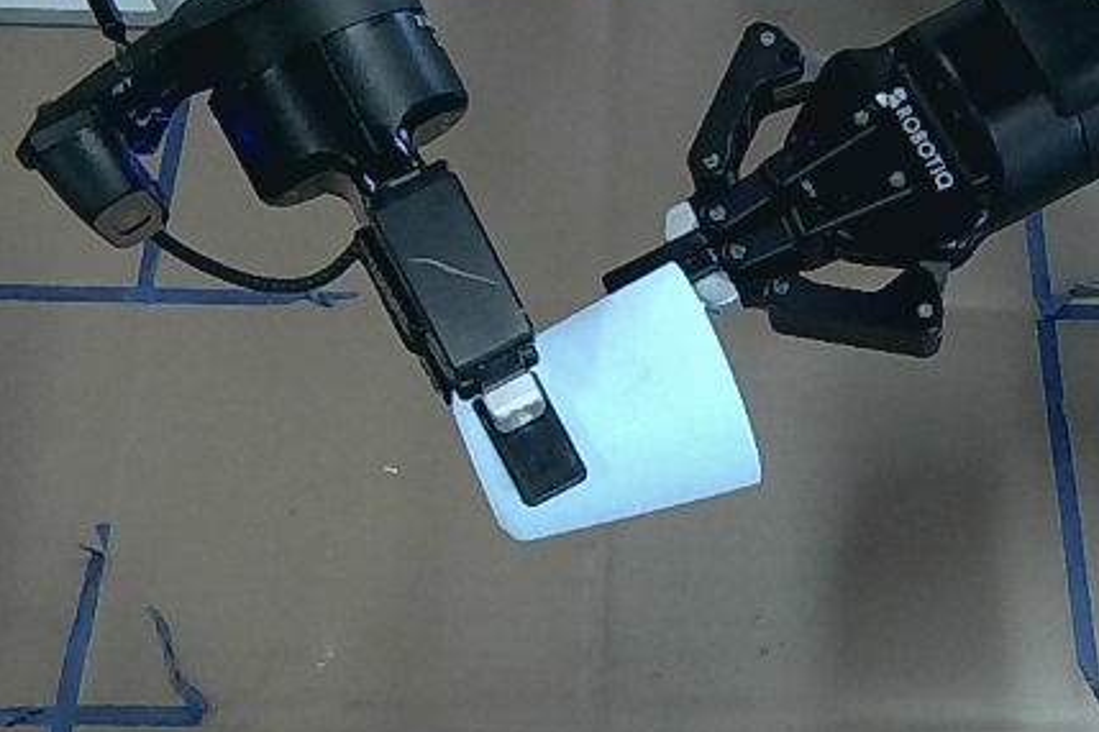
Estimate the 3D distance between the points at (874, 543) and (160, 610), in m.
0.35
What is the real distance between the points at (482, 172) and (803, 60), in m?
0.43
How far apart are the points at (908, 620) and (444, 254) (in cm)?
43.6
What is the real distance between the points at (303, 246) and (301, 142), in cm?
45.2
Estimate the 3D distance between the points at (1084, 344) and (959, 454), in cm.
10.4
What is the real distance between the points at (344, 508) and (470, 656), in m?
0.10
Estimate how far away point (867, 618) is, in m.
0.89
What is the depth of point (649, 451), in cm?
56.8
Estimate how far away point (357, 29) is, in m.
0.54
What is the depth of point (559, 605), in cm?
87.9
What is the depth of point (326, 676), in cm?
86.1
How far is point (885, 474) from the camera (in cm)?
93.0
